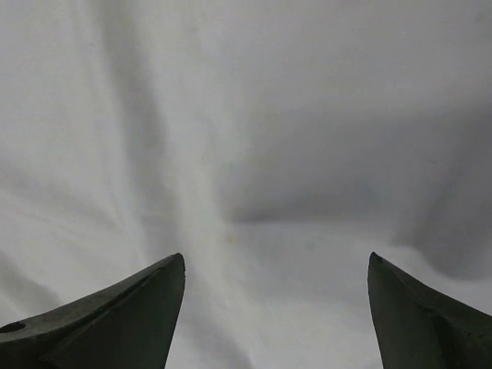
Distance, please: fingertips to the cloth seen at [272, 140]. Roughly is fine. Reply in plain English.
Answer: Looks like 2 inches.
